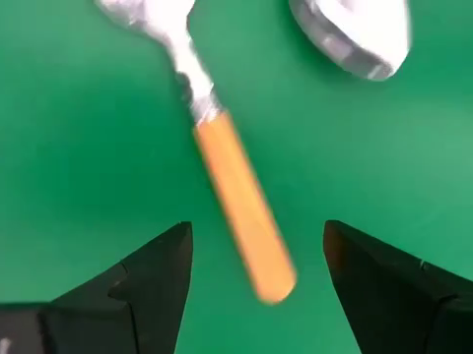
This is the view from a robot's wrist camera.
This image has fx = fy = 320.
Q1. How far are you from the orange-handled spoon at (240, 210)? Measure from the fingertips. [cm] Don't use digits.
A1. Three centimetres.

